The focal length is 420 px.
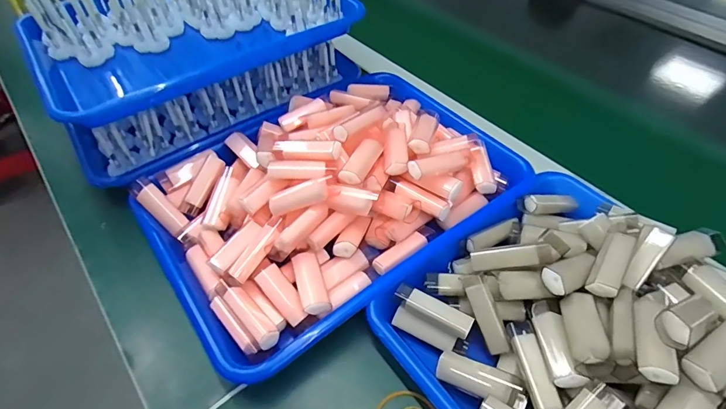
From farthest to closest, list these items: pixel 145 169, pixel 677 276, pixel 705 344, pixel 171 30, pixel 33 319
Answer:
pixel 33 319, pixel 171 30, pixel 145 169, pixel 677 276, pixel 705 344

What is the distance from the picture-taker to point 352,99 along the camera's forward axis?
46.8 cm

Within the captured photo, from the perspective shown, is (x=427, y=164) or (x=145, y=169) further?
(x=145, y=169)

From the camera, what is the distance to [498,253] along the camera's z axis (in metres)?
0.33

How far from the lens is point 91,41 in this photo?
1.477 feet

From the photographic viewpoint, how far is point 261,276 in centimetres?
33.0

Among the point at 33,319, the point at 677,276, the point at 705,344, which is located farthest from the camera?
the point at 33,319

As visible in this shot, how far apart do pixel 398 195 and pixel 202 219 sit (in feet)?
0.60

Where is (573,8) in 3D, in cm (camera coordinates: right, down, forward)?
(72.6, -67.6, 144.9)

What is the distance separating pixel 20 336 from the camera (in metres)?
1.03

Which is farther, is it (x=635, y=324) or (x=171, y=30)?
(x=171, y=30)

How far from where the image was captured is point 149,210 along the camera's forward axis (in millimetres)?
386

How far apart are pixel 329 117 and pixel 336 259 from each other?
156 millimetres

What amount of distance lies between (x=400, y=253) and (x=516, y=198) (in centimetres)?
12.4

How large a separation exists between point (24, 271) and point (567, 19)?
185.1 centimetres

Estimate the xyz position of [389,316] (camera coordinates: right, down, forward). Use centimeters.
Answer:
(2.1, 8.8, 33.0)

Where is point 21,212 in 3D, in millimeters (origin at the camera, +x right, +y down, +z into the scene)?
(-997, 25, 1226)

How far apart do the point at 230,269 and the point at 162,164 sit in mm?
159

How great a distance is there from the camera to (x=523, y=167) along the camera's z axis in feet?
1.33

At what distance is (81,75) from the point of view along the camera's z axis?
44.5 cm

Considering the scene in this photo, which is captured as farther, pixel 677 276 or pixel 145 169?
pixel 145 169

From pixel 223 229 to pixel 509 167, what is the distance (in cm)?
28.1

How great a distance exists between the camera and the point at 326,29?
0.47m
